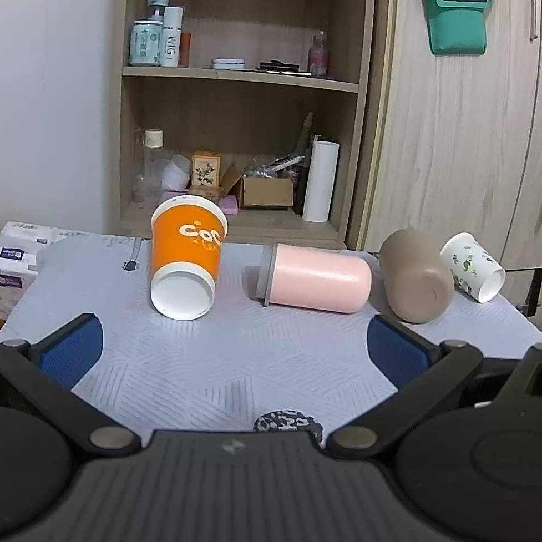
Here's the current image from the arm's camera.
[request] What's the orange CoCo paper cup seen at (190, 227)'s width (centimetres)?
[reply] 6.6 centimetres.
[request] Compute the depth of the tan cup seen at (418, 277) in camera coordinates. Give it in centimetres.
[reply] 37.8 centimetres.
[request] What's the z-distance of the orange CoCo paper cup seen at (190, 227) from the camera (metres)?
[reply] 0.416 metres.
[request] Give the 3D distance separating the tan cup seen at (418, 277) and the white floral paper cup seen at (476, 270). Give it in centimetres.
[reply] 12.8 centimetres.
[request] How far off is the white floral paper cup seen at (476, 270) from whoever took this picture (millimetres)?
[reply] 438 millimetres.
